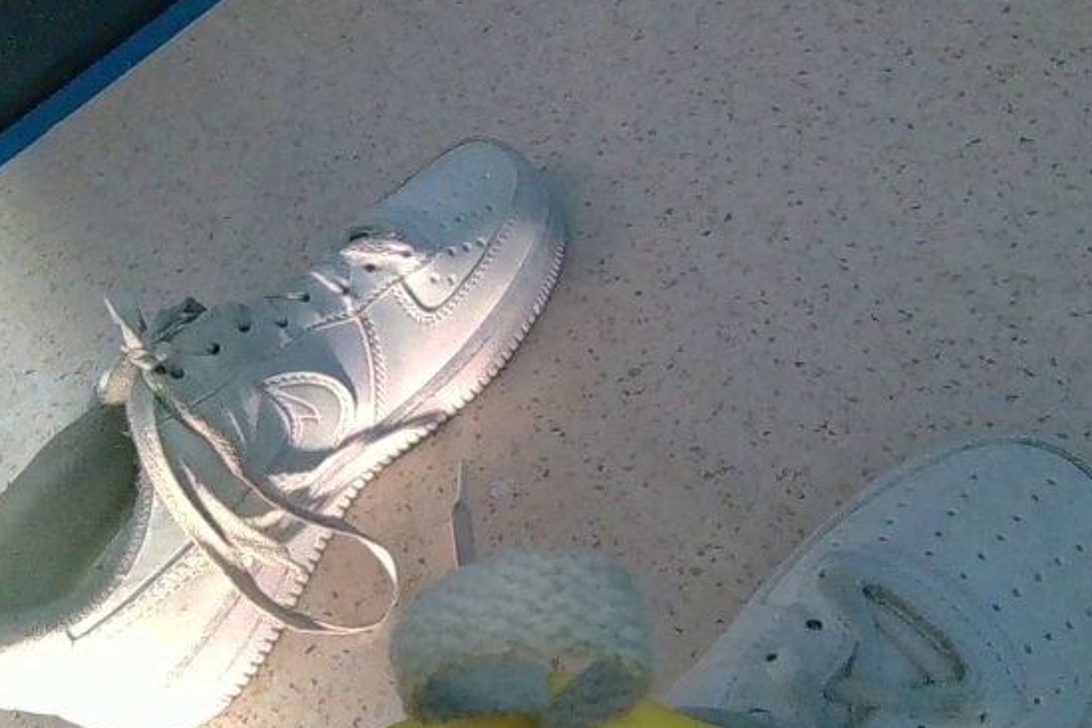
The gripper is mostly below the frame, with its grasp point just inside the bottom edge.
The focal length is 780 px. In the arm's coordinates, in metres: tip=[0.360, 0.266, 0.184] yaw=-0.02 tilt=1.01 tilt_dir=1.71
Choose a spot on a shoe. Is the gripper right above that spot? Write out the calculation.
Shoe: at (128, 581)
Spot straight below the gripper: (547, 714)
Gap right in the picture: about -0.153 m
Gap up in the picture: about 0.061 m
Picture right, in the arm's axes = (cos(yaw), sin(yaw)) = (cos(-0.02), sin(-0.02)) = (1.000, -0.020)
Picture up, in the arm's axes = (-sin(yaw), cos(yaw)) = (0.020, 1.000)
Move = gap right * picture right + gap up * picture up = -0.153 * (1.000, -0.020) + 0.061 * (0.020, 1.000) = (-0.152, 0.064) m
Target = tip + move = (0.360, 0.266) + (-0.152, 0.064) = (0.208, 0.330) m
Distance to move = sqrt((-0.152)^2 + 0.064^2) = 0.165 m
Lined up (within 0.02 m)? 0.165 >= 0.02, so no
